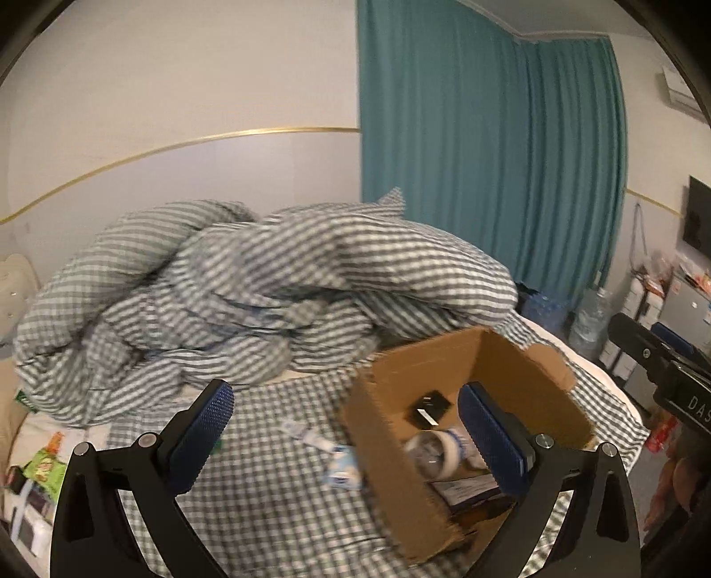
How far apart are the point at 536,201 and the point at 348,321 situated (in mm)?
2289

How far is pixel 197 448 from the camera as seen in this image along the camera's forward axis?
2.97 inches

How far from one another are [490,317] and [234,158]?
1198mm

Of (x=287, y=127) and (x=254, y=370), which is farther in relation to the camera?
(x=287, y=127)

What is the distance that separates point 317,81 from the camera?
3.257 feet

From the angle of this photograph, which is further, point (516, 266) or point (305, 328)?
point (516, 266)

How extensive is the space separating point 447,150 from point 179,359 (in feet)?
5.929

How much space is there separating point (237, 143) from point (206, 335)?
0.980 meters

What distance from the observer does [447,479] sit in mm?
304

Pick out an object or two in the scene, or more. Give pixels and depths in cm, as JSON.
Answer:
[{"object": "gingham-checked bed", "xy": [276, 511], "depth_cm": 30.5}, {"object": "small white-and-blue packet", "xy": [342, 471], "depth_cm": 35.5}]

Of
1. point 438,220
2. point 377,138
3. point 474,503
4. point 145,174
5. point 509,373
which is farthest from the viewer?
point 438,220

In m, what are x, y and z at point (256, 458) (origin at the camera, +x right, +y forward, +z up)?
(-0.148, 0.390, -0.258)

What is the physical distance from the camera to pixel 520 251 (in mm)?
2123

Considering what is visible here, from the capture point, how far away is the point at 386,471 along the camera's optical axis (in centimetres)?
28.1

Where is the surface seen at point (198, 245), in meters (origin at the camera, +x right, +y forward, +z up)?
(-0.288, 0.475, 0.115)

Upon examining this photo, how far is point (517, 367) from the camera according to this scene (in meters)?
0.372

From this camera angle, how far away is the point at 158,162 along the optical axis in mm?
907

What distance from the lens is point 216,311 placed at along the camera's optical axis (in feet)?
1.463
